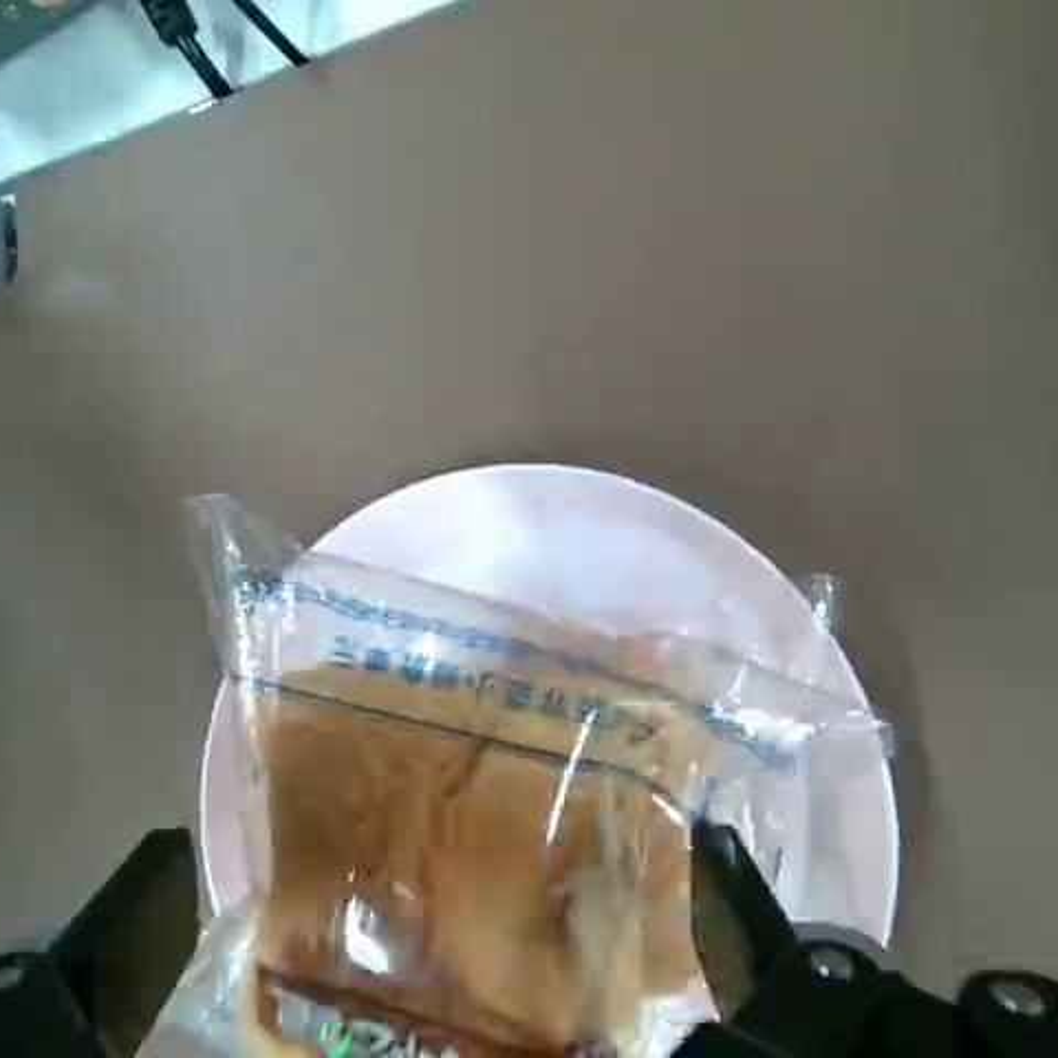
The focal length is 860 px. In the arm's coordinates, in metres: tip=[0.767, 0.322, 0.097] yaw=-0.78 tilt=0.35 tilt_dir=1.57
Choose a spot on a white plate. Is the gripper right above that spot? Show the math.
White plate: at (565, 541)
Where the gripper would land: (468, 818)
Error right in the picture ≈ 0.009 m
Error up in the picture ≈ 0.062 m
Picture right, in the arm's axes = (cos(yaw), sin(yaw)) = (cos(-0.78), sin(-0.78)) = (0.711, -0.703)
Picture up, in the arm's axes = (-sin(yaw), cos(yaw)) = (0.703, 0.711)
Move = error right * picture right + error up * picture up = 0.009 * (0.711, -0.703) + 0.062 * (0.703, 0.711) = (0.050, 0.038) m
New position = tip + move = (0.767, 0.322) + (0.050, 0.038) = (0.817, 0.360) m
Distance to move = sqrt(0.050^2 + 0.038^2) = 0.063 m
Lined up (within 0.02 m)? 0.063 >= 0.02, so no
